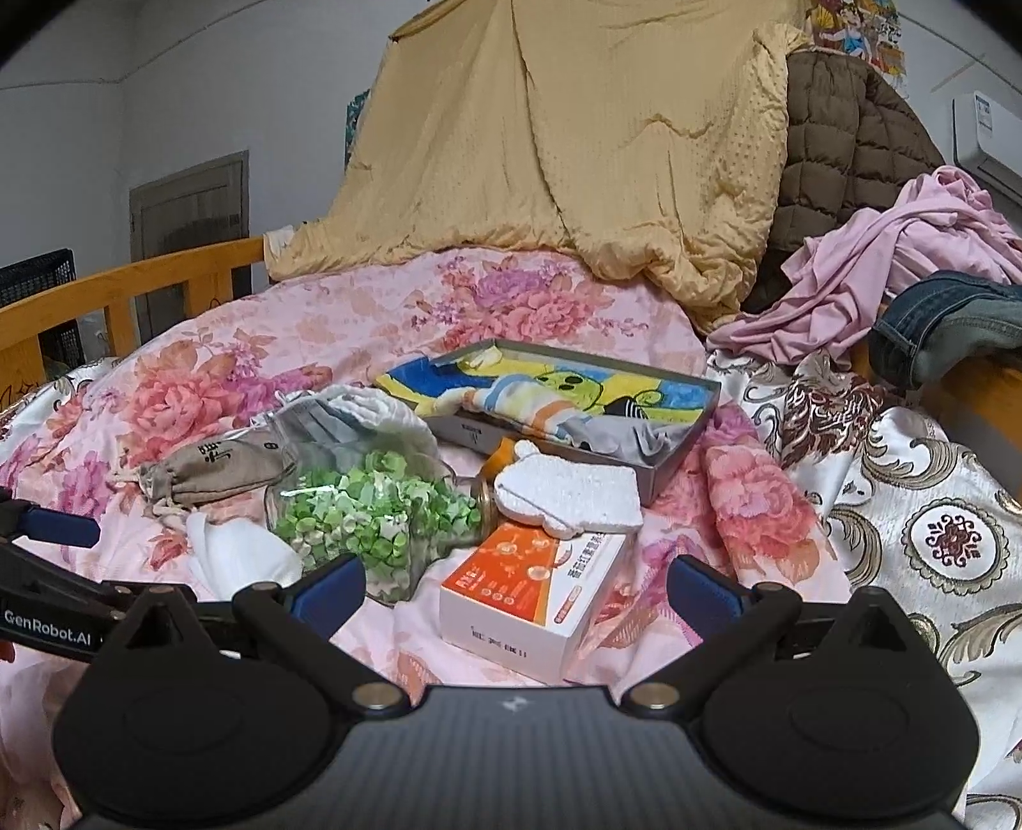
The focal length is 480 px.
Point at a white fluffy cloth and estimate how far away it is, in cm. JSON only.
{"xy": [575, 495], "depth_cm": 30.3}
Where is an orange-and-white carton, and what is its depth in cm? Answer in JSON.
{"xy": [531, 591], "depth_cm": 24.3}
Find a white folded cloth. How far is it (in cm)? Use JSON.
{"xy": [237, 556], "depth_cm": 25.0}
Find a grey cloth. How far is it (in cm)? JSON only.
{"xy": [639, 441], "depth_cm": 39.8}
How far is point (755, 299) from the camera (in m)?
0.814
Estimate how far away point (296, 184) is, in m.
1.375
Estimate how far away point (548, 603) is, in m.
0.235
